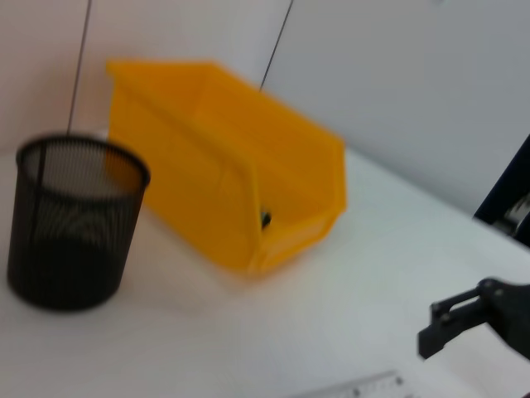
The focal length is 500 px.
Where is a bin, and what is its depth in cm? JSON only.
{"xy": [234, 157], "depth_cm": 38.6}
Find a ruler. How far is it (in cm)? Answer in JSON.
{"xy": [387, 385], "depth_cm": 40.2}
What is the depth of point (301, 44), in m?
0.811
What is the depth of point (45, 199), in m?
0.306
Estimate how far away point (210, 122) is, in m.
0.566
